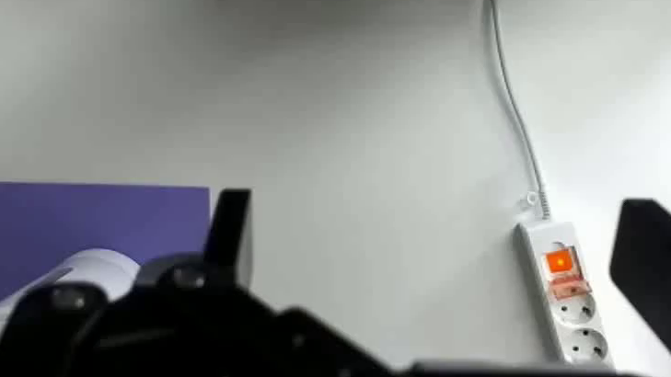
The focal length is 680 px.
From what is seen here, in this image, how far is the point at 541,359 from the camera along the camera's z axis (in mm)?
721

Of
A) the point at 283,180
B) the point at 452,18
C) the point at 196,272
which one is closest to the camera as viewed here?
the point at 196,272

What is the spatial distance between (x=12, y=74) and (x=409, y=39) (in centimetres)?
43.2

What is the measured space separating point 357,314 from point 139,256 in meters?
0.25

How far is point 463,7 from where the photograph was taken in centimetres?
66.5

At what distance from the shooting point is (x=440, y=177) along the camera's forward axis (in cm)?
69.8

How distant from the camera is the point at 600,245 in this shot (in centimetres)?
69.4

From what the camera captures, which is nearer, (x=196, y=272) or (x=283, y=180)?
(x=196, y=272)

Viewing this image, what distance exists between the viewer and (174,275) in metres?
0.12

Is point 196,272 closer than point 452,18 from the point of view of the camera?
Yes

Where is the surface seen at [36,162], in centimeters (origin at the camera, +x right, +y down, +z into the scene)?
(-33.2, -2.9, 73.6)

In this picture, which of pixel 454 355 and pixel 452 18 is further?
pixel 454 355

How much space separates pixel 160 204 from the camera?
2.395 feet

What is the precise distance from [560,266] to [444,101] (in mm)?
195

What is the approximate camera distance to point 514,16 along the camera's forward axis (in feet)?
2.17

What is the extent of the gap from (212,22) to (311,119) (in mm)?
145

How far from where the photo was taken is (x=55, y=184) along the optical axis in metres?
0.74

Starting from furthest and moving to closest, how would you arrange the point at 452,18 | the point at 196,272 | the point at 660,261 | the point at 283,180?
the point at 283,180
the point at 452,18
the point at 660,261
the point at 196,272

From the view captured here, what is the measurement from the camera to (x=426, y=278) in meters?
0.72

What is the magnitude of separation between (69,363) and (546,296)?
0.64 meters

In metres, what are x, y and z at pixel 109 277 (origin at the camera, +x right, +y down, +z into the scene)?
(-0.232, 0.091, 0.690)

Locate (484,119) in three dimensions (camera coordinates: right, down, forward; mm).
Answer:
(150, -70, 683)

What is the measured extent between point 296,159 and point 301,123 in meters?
0.04
